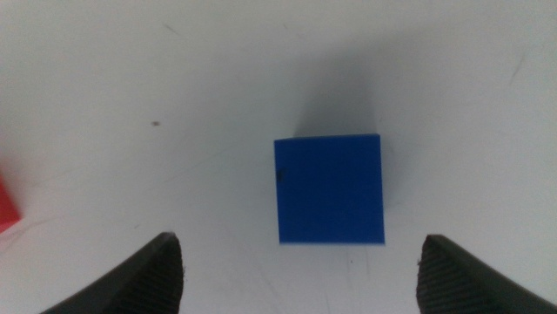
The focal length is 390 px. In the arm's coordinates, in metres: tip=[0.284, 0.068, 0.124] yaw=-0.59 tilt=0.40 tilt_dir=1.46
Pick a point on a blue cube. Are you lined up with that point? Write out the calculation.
Blue cube: pixel (329, 188)
Going straight down, the gripper lands at: (318, 228)
Gap right in the picture: about 0.006 m
Gap up in the picture: about 0.018 m
Picture right, in the arm's axes = (cos(yaw), sin(yaw)) = (cos(-0.59), sin(-0.59)) = (0.831, -0.556)
Picture up, in the arm's axes = (-sin(yaw), cos(yaw)) = (0.556, 0.831)
Move = gap right * picture right + gap up * picture up = 0.006 * (0.831, -0.556) + 0.018 * (0.556, 0.831) = (0.015, 0.012) m
Target = tip + move = (0.284, 0.068) + (0.015, 0.012) = (0.299, 0.080) m
Distance to move = sqrt(0.015^2 + 0.012^2) = 0.019 m
Lined up (within 0.02 m)? 0.019 < 0.02, so yes
